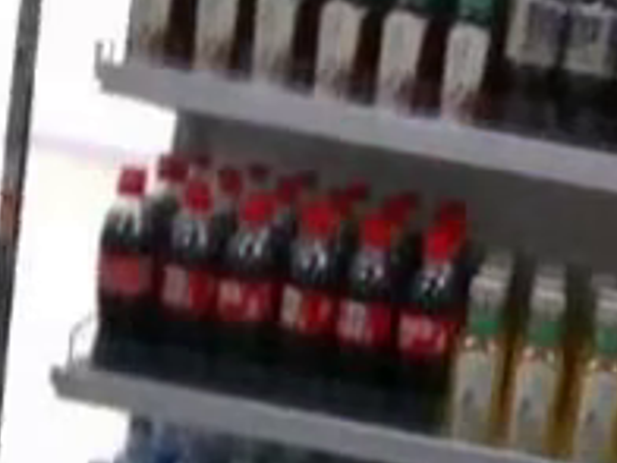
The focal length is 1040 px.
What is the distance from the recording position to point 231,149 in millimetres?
1572

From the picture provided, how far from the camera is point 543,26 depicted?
3.872 ft

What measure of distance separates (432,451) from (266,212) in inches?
13.52

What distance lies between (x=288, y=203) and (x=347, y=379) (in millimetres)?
262

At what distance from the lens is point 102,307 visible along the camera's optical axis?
129.3 centimetres

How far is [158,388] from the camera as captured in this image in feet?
4.099

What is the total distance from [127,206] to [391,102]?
0.331 metres

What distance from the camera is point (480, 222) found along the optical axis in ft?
4.846

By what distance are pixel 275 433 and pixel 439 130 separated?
395 millimetres

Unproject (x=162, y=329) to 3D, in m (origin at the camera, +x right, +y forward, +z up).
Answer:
(-0.162, 1.273, -0.116)

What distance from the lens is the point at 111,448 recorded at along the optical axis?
1.965 meters

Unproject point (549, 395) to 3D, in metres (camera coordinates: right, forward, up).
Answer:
(0.277, 1.166, -0.188)

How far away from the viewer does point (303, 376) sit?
125.0 centimetres

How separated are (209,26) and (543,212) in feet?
1.707

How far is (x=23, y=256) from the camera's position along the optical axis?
2.008 metres

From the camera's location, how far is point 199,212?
1.272 m

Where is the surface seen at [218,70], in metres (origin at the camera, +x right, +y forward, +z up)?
(-0.095, 1.273, 0.183)
